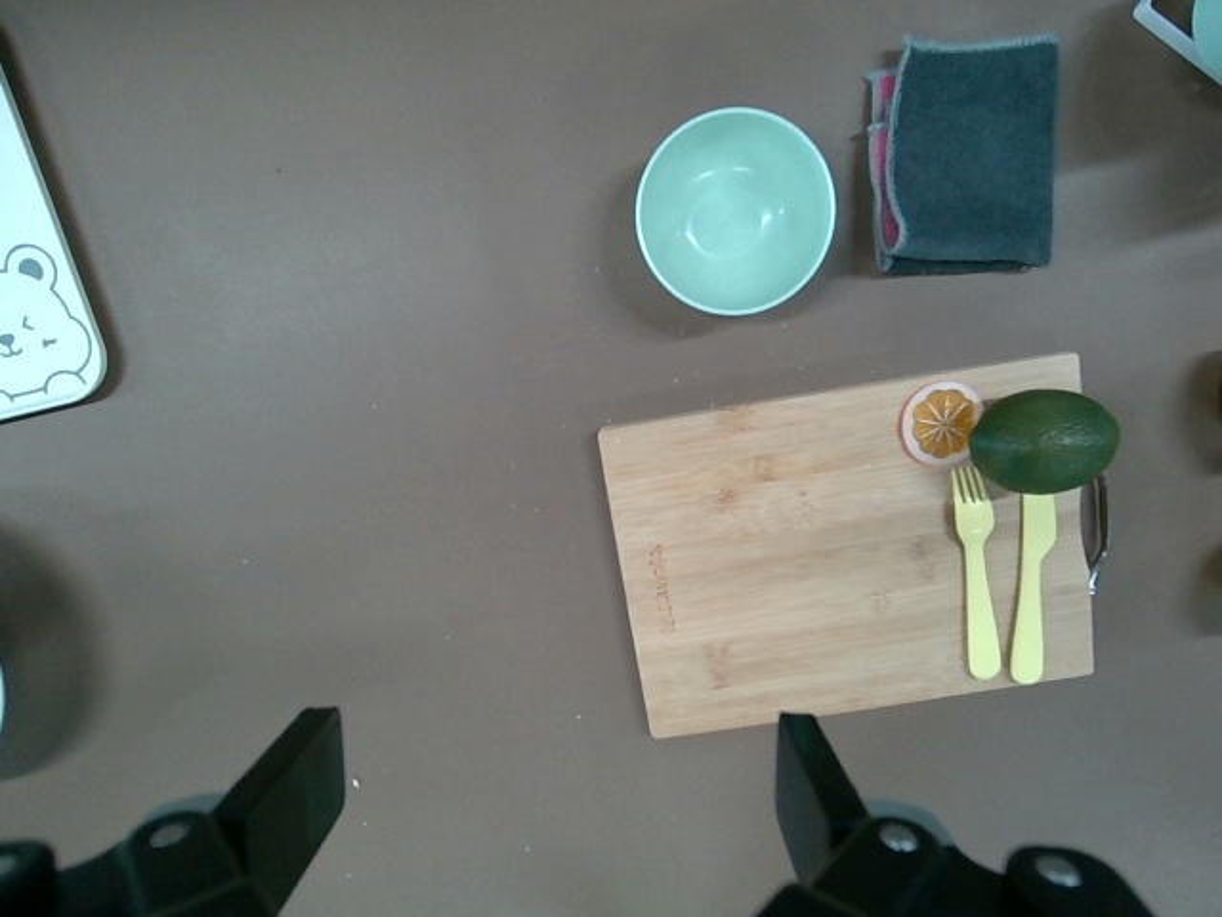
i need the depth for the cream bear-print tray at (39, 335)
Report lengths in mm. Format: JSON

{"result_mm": 515}

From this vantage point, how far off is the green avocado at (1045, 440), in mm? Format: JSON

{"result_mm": 444}

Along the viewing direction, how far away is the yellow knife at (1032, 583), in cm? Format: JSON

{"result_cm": 51.6}

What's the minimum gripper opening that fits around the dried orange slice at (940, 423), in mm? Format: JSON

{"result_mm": 46}

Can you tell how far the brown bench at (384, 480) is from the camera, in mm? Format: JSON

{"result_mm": 534}

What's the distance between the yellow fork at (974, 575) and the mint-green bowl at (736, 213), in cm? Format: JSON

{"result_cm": 30.0}

